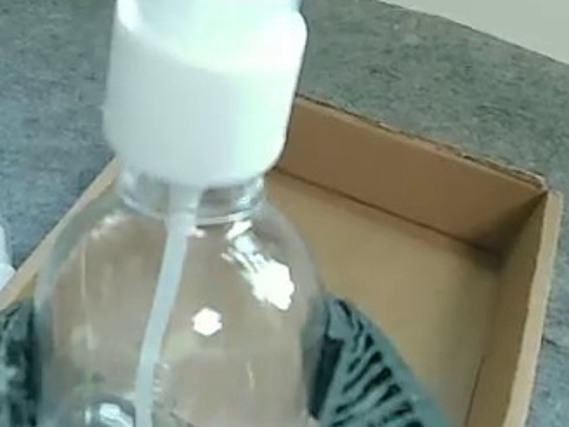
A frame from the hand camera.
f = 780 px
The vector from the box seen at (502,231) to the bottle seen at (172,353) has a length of 25 centimeters.
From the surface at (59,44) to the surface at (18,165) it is 10 centimeters.
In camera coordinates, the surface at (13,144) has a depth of 33 centimeters.
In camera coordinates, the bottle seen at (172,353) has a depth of 10 centimeters.
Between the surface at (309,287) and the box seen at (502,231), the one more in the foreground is the surface at (309,287).
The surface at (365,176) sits 34 centimeters from the camera.
